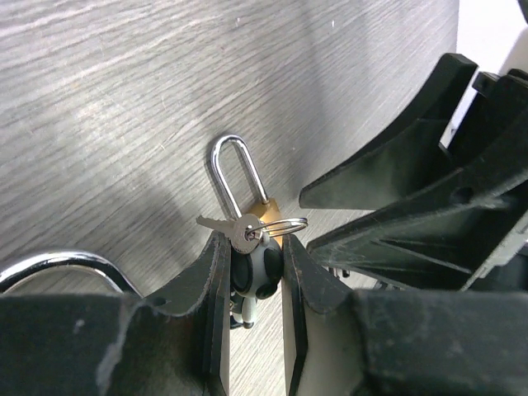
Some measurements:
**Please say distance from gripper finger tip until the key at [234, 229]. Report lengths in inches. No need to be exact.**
1 in

